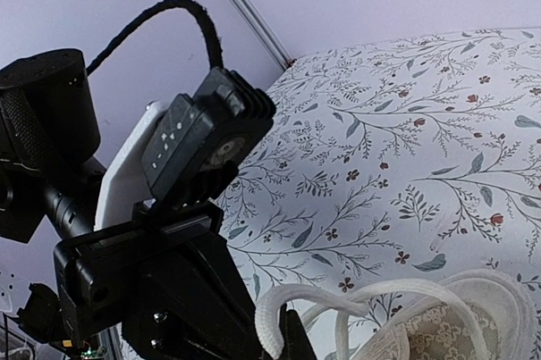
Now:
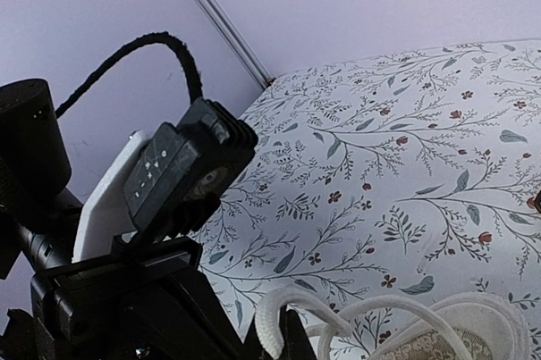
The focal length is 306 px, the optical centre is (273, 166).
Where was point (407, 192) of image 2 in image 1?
[423, 172]
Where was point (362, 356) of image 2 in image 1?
[374, 329]
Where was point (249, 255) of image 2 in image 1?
[267, 230]
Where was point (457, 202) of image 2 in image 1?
[471, 183]
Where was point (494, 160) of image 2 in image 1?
[509, 144]
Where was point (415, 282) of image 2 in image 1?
[428, 259]
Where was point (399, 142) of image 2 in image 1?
[416, 123]
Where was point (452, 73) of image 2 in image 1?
[471, 58]
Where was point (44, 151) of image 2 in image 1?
[76, 124]
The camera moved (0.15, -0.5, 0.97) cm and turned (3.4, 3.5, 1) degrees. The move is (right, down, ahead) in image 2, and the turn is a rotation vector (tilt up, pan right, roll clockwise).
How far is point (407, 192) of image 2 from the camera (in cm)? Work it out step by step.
Same point in image 1: (423, 172)
Lens distortion: too large to triangulate
Depth by eye ≈ 28.2 cm
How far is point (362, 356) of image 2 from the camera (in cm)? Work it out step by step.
Same point in image 1: (374, 329)
Lens distortion: too large to triangulate
Depth by eye ≈ 19.2 cm
